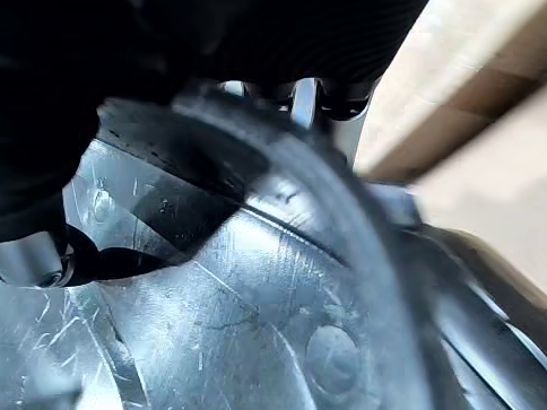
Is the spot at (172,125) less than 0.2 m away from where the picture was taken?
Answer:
Yes.
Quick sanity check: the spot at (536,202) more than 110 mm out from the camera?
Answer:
Yes.
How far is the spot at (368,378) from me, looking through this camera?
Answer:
About 9 cm.
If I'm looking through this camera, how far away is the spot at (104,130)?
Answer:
About 11 cm.
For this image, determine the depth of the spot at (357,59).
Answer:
About 8 cm.
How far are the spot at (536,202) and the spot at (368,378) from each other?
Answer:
About 25 cm.
